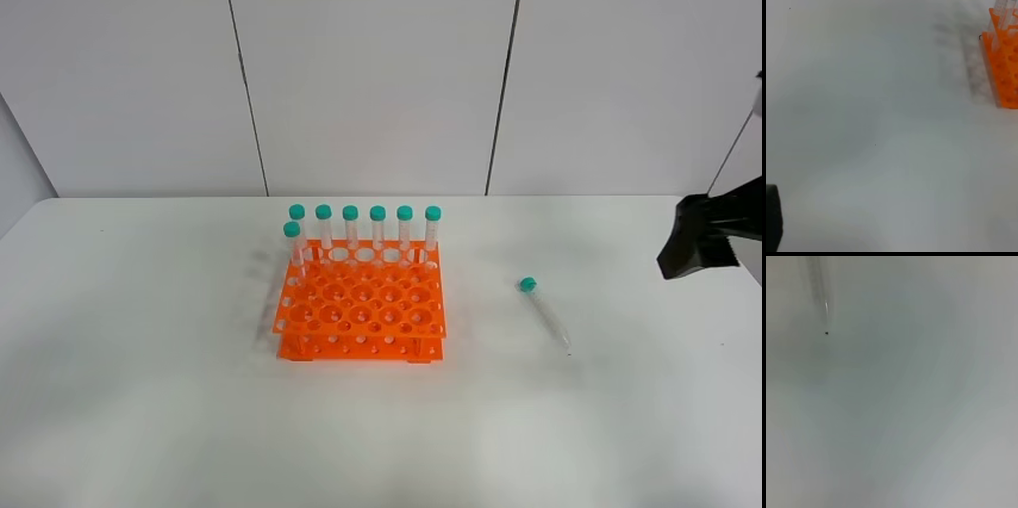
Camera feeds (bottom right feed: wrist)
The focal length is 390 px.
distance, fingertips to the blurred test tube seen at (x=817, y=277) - 10.4 in
